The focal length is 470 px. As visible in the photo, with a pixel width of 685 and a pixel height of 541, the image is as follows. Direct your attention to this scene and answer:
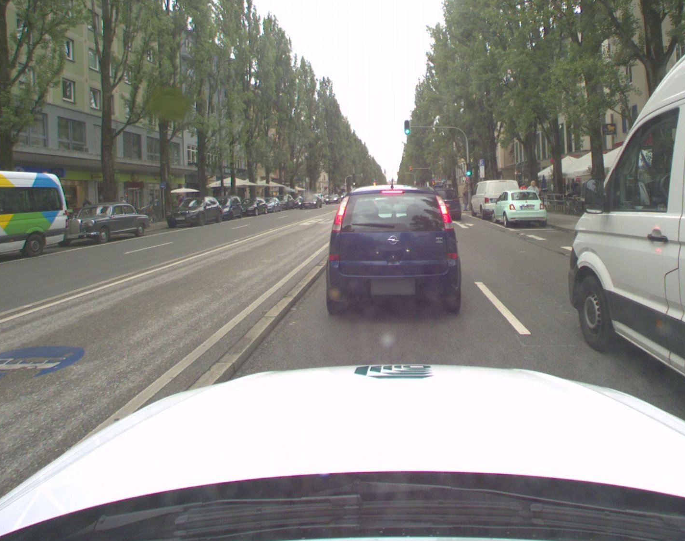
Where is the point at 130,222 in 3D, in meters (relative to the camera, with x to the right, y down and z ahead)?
(-8.61, -2.06, 20.17)

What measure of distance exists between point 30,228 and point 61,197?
1.74 m

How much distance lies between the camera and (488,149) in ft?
138

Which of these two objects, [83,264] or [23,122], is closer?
[83,264]

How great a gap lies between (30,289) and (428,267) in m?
7.49

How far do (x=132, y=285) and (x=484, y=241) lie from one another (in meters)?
9.10

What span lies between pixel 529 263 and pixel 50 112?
3283 cm

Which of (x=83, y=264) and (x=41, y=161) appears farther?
(x=41, y=161)

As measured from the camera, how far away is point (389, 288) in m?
5.48

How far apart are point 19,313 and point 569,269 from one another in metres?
6.64

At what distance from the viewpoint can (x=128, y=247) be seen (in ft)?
53.4

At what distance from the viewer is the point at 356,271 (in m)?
5.54

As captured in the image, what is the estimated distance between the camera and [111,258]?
1345 centimetres

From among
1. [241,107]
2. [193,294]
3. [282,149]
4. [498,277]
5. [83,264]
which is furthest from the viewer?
[282,149]

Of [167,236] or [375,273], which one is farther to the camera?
[167,236]

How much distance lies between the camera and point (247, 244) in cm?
1350

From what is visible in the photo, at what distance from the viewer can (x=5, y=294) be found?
8842 millimetres

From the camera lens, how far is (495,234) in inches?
600

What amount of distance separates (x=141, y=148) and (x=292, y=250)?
35.3 metres

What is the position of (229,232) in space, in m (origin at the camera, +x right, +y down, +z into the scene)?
(-4.74, -1.69, 20.67)

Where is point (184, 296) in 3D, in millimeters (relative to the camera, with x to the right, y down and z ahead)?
(-2131, 313, 6862)

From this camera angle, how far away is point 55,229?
52.3 ft

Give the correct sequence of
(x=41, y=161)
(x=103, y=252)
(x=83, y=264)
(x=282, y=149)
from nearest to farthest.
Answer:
(x=83, y=264) < (x=103, y=252) < (x=41, y=161) < (x=282, y=149)
